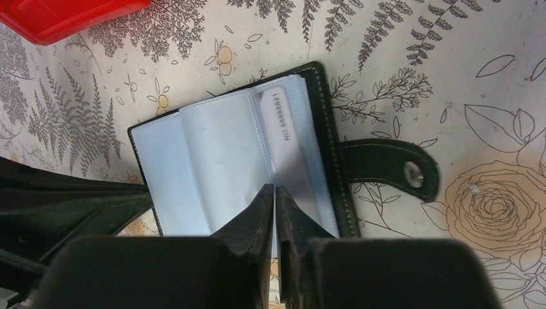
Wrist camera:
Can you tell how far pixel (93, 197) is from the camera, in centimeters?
18.5 cm, roughly.
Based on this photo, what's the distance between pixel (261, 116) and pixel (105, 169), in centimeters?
Approximately 17.2 cm.
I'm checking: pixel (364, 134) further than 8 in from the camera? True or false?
false
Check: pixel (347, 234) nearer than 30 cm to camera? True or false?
true
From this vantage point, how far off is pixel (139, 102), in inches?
It's roughly 8.0 in from the lens.
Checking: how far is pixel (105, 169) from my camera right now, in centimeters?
24.2 cm from the camera.
